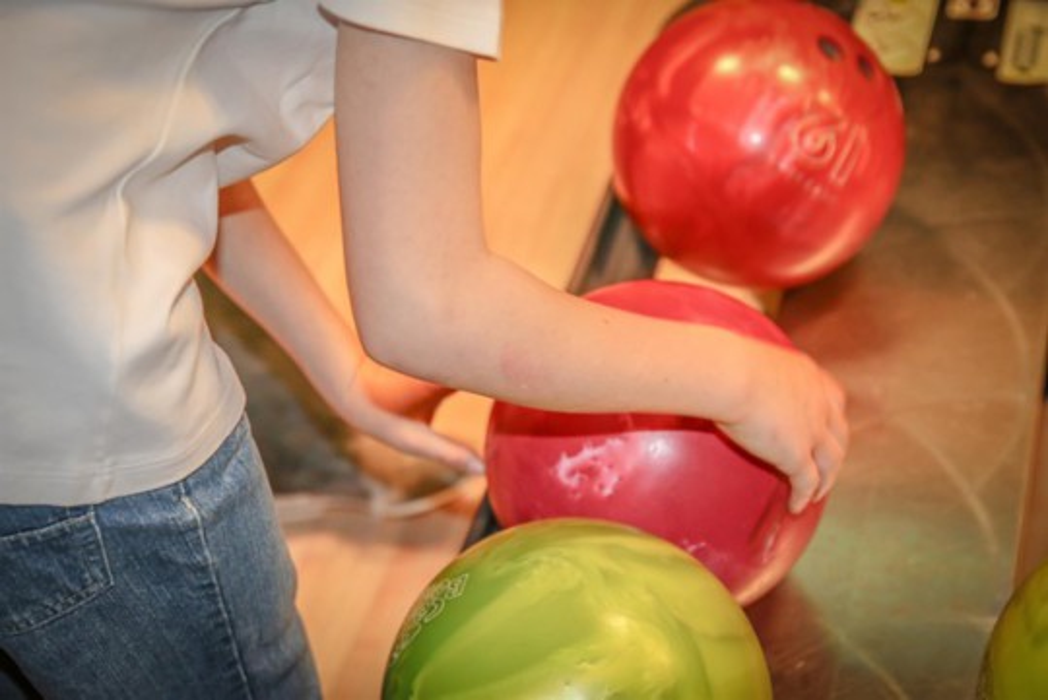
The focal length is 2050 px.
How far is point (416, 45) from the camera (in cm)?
91.2
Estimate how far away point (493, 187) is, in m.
1.884
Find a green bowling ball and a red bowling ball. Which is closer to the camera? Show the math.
Green bowling ball: at (577, 623), depth ~ 111.7 cm
Red bowling ball: at (656, 462), depth ~ 126.4 cm
Comparison: 111.7 < 126.4
Closer to the camera: green bowling ball
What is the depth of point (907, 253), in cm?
168.6
